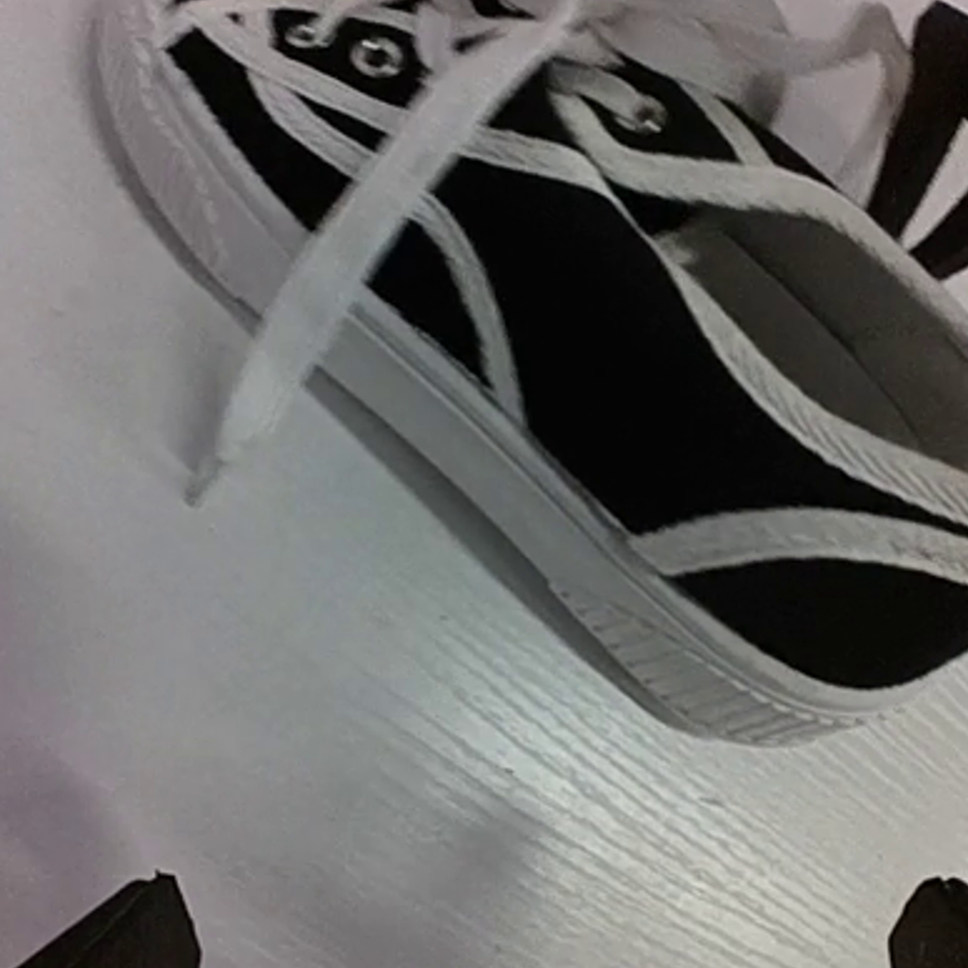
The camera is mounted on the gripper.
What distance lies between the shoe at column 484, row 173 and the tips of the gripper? around 10.4 cm
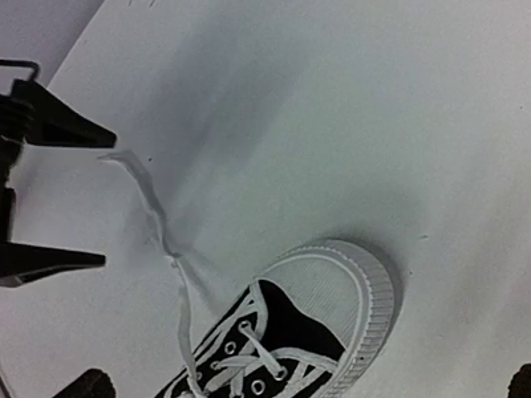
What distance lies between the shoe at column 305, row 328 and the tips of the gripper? around 16.1 cm
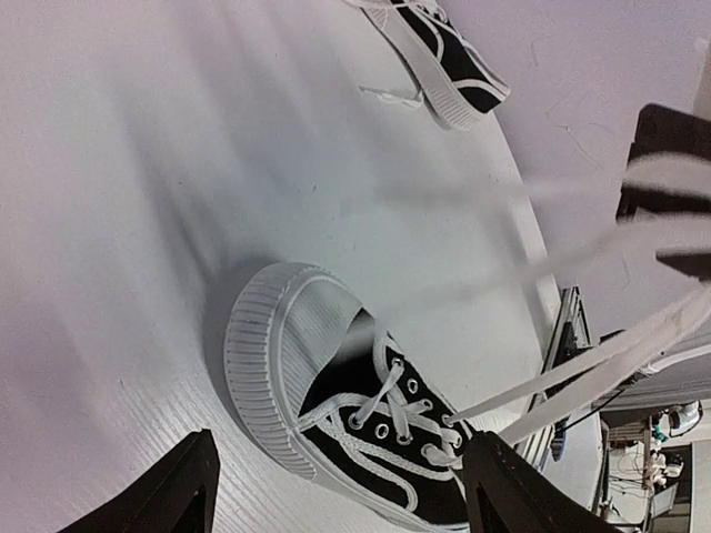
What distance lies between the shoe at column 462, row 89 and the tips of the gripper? around 39.0 cm
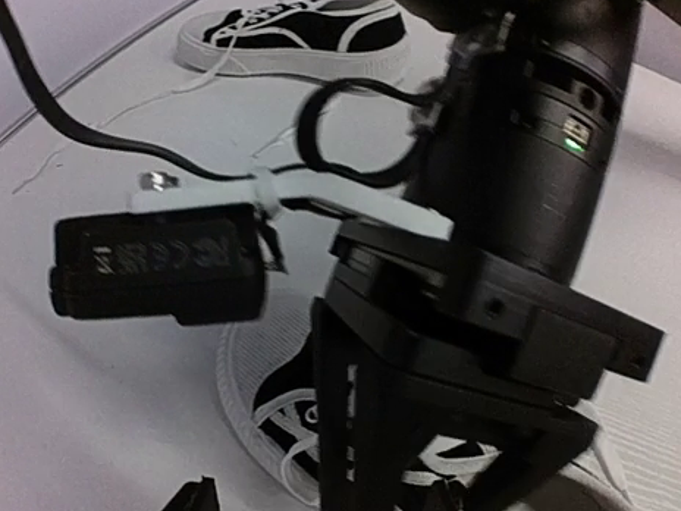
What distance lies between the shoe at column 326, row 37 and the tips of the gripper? around 40.4 cm
